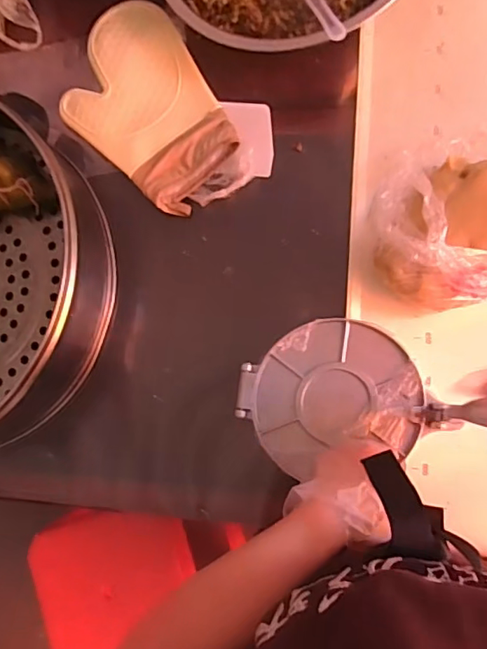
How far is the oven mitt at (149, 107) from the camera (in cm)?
69.4
